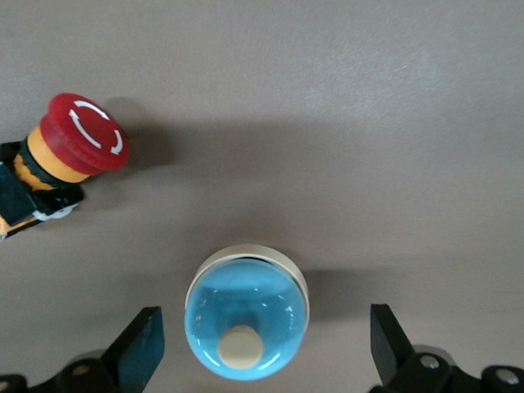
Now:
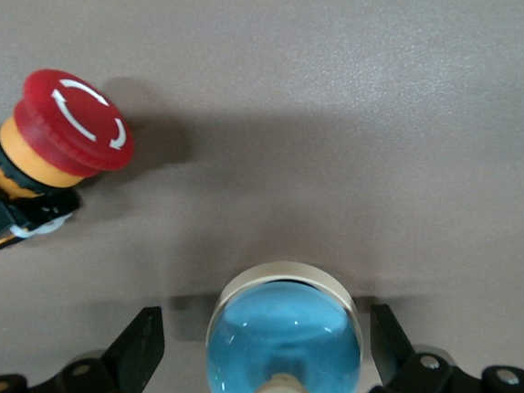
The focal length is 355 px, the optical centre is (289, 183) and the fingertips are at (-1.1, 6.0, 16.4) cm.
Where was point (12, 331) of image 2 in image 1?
[24, 299]
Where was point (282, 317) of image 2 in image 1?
[242, 284]
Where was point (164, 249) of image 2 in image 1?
[151, 234]
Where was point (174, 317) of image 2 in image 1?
[160, 288]
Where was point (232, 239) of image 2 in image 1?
[206, 226]
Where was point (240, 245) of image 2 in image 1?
[213, 231]
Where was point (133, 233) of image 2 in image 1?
[126, 220]
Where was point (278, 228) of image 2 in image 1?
[244, 217]
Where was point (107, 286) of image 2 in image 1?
[103, 263]
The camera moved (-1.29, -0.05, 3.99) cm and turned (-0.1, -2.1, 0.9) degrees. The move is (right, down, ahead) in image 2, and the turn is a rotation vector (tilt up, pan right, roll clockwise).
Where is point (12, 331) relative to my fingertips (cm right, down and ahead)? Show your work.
Same point in image 1: (24, 299)
Lens distortion: small
Without the rotation = (24, 299) rotated by (0.1, 2.1, -0.9) degrees = (46, 299)
Disparity in x = 46 − 12 = 34 px
Pixels from centre = 46 − 289 = -243 px
Depth = (focal length × move right − pixels from centre × move ahead) ÷ disparity = (355 × (-1.29) − (-243) × 3.99) ÷ 34 = (-457.95 − (-969.57)) ÷ 34 = 511.62 ÷ 34 = 15.0 cm
Right of the camera ≈ -11.9 cm
Down from the camera ≈ 6.4 cm
From the fingertips = (right, down, depth) − fingertips = (-11.9, 6.4, 15.0) − (-1.1, 6.0, 16.4) = (-10.8, 0.4, -1.4) cm
If I closed now, would that point be between the fingertips? no
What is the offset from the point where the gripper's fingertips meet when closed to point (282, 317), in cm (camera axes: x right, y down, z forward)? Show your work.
Same point in image 1: (242, 284)
Lens distortion: small
Without the rotation = (242, 284) rotated by (0.1, 2.1, -0.9) degrees = (257, 284)
Disparity in y = 284 − 317 = -33 px
Pixels from centre = 284 − 183 = 101 px
Depth = (focal length × move down − pixels from centre × move ahead) ÷ disparity = (355 × (-0.05) − 101 × 3.99) ÷ (-33) = (-17.75 − 402.99) ÷ (-33) = -420.74 ÷ (-33) = 12.7 cm
Right of the camera = (x − centre x) × depth ÷ focal length = (282 − 289) × 12.7 ÷ 355 = -0.3 cm
Down from the camera = (y − centre y) × depth ÷ focal length = (317 − 183) × 12.7 ÷ 355 = 4.8 cm
From the fingertips = (right, down, depth) − fingertips = (-0.3, 4.8, 12.7) − (-1.1, 6.0, 16.4) = (0.8, -1.2, -3.7) cm
If I closed now, would that point be between the fingertips? maybe
